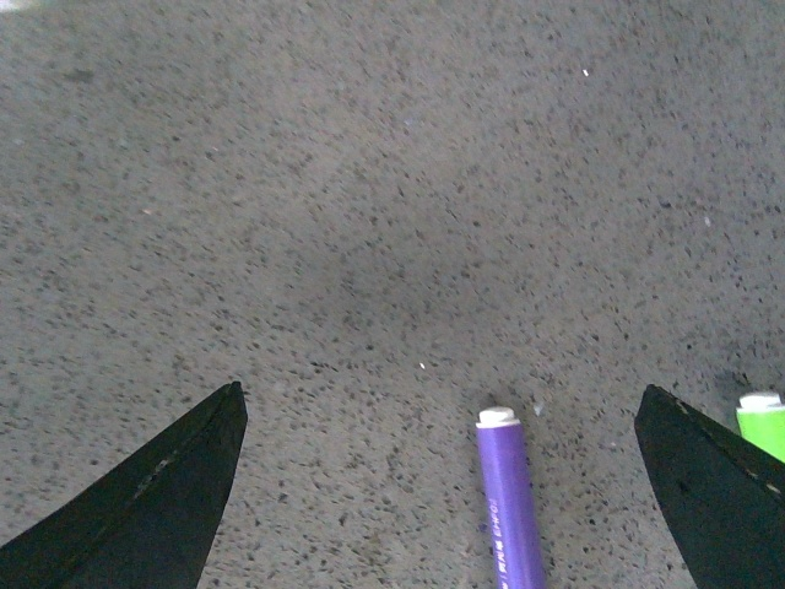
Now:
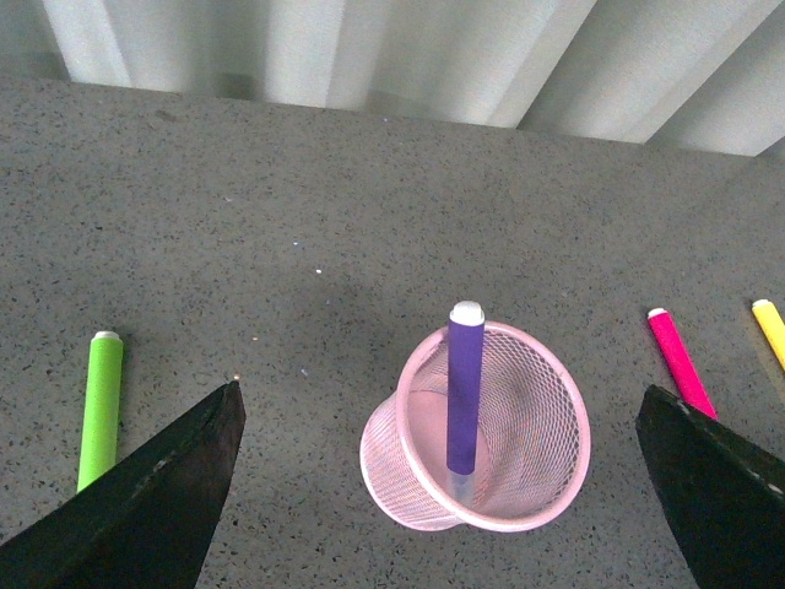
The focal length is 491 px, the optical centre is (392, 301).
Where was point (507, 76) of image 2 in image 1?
out of view
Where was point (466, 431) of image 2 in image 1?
out of view
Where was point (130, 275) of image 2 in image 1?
[748, 278]
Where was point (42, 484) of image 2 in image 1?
out of view
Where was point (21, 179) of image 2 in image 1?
[532, 132]
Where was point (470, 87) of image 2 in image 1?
out of view
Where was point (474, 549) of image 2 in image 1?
out of view
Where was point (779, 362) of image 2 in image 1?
out of view
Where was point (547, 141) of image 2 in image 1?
out of view
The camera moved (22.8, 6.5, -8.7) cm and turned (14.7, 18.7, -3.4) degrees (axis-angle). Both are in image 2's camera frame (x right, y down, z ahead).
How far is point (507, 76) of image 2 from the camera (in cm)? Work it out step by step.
In image 1: out of view, so can't triangulate
Depth: about 41.1 cm
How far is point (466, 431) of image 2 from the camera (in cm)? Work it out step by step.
In image 1: out of view, so can't triangulate
Depth: about 22.8 cm
